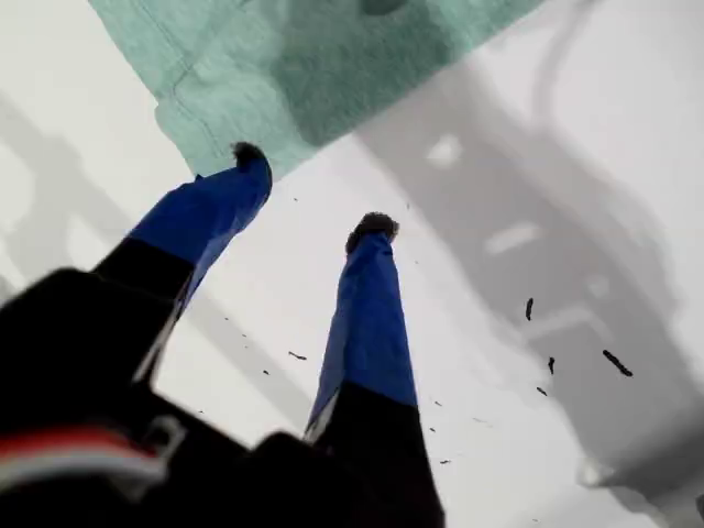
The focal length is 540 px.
Please determine whether the surface at <584, 73> is closer to the camera than the t-shirt @ <329, 55>. Yes or no? yes
Please determine whether the surface at <483, 373> is closer to the camera than the surface at <431, 59>. Yes or no? no
How far is the t-shirt @ <329, 55> from the surface at <361, 151>, in centimeters? Digits only. 3.6
How far off is the surface at <361, 151> from whoever took this picture, in centimeters? Digits only. 20.3
